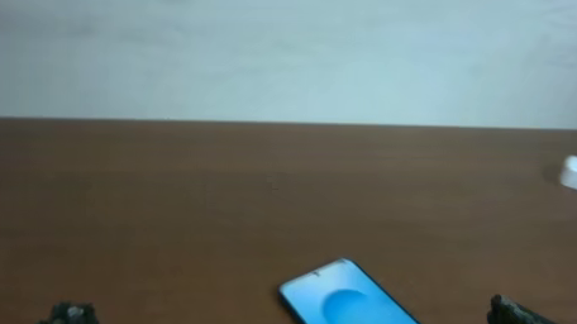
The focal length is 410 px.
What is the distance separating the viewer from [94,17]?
535 mm

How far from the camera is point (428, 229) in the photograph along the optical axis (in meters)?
0.42

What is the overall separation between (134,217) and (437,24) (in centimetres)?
47.9

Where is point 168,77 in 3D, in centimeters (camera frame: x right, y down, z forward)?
(-16.6, -11.7, 58.2)

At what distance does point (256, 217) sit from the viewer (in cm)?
41.5

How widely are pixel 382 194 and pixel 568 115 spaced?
439 mm

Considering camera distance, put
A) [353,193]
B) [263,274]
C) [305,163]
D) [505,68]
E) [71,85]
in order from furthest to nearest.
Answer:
[505,68], [71,85], [305,163], [353,193], [263,274]

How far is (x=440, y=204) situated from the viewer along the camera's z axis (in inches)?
18.09

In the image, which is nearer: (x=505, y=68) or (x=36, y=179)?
(x=36, y=179)

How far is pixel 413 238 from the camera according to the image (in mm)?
402

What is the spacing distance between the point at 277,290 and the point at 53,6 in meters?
0.46

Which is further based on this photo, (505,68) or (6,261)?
(505,68)

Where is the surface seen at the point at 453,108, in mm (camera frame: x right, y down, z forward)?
(264, -86, 653)

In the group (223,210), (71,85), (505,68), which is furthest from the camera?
(505,68)

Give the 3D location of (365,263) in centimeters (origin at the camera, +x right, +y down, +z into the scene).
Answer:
(6.9, 9.2, 36.5)

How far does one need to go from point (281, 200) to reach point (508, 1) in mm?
442

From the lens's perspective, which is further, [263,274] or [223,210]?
[223,210]

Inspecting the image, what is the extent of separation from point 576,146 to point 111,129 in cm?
69.8

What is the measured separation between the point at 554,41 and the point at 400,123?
260 mm

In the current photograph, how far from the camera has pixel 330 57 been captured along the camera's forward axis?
0.59m

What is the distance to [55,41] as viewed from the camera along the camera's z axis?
542mm

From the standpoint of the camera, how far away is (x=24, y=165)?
467 millimetres

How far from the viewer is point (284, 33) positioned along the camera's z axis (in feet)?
1.88
